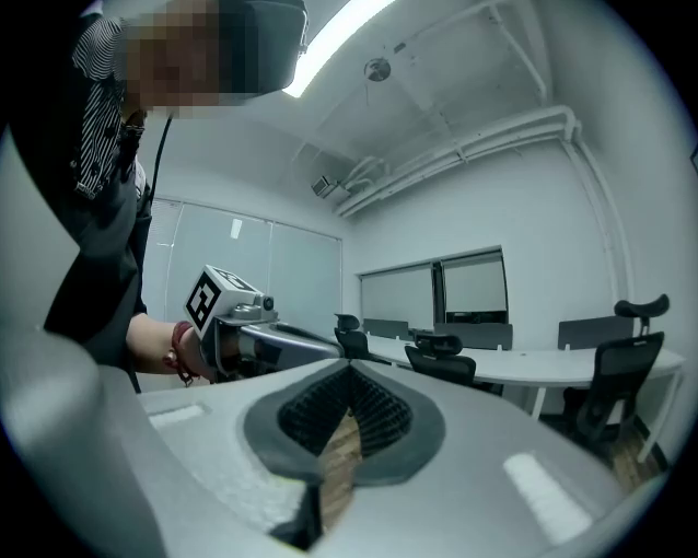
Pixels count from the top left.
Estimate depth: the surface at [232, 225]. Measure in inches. About 67.9 in from the camera.
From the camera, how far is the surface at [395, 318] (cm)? Maybe 234.2 cm.
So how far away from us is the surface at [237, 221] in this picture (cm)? Its depth is about 176.5 cm.
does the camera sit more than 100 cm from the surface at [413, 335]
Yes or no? Yes.
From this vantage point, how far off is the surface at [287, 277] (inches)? Approximately 83.8 in.
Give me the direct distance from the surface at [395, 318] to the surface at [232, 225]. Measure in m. That's roughly 2.526 m.
